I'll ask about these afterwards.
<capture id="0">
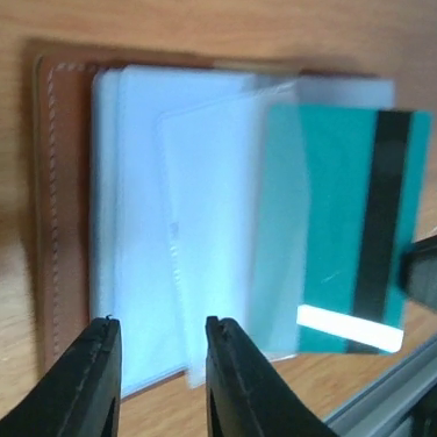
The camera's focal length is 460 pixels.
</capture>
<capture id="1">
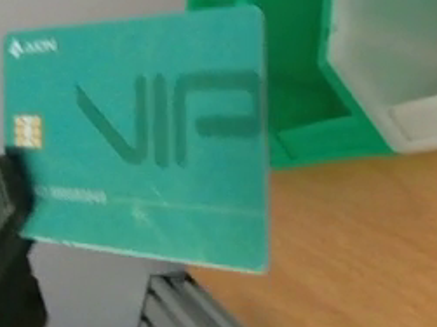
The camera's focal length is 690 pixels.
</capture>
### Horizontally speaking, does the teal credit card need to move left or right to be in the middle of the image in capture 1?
Right

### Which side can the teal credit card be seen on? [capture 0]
Right

